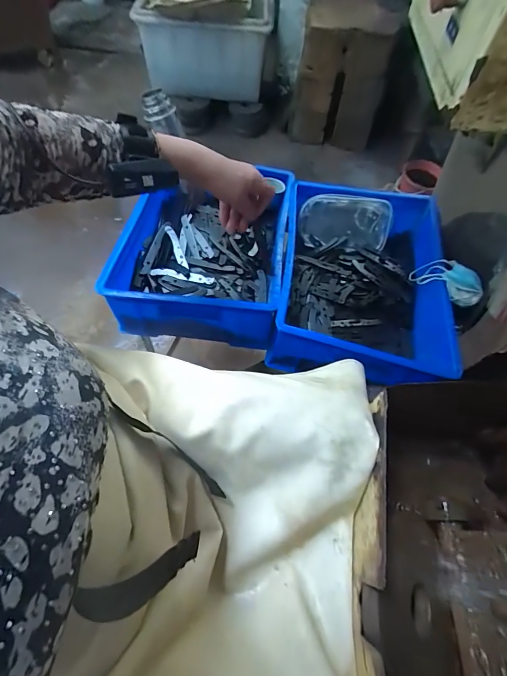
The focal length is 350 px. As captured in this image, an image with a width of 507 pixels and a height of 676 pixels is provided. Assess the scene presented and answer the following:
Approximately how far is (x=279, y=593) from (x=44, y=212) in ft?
6.045

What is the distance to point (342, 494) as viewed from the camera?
15.50 inches

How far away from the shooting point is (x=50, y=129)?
33.6 centimetres

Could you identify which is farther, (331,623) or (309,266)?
(309,266)

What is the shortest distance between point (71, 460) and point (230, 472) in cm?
25.0

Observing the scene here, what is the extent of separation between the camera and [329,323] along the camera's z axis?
0.698 metres

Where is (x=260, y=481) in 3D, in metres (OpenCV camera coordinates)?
(0.008, 0.168, 0.407)

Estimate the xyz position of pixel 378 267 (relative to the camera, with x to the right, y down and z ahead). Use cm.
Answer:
(26.6, -15.0, 73.8)

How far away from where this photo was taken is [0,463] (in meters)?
0.165

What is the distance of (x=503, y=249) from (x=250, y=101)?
1840 mm

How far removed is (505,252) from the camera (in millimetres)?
546

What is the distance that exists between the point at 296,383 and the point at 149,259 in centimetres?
40.4

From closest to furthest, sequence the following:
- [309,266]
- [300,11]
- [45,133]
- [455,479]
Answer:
[45,133] < [455,479] < [309,266] < [300,11]

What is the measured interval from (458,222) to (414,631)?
643mm

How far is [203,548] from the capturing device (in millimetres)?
392

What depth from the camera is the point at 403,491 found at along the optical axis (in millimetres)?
566

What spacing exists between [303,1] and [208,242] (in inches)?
86.61

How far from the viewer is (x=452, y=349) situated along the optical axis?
1.880ft

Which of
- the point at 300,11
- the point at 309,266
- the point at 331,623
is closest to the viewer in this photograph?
the point at 331,623

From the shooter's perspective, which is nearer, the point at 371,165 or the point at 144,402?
the point at 144,402

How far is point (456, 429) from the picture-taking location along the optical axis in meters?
0.554

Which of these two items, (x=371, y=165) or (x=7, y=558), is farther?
(x=371, y=165)

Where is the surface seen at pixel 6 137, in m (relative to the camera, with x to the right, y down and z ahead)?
(-0.213, -0.173, 0.300)
